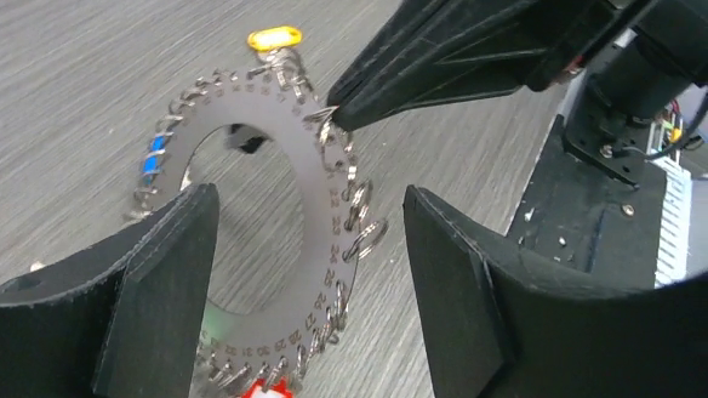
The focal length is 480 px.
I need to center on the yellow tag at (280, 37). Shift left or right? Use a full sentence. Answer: To center on the yellow tag at (280, 37), the arm must translate left.
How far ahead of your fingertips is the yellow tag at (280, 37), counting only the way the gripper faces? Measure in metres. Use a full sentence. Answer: Measured along the approach axis, the fingertips are short of the yellow tag at (280, 37) by 0.234 m.
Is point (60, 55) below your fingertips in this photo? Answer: No.
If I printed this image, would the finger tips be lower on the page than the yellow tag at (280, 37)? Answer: Yes.
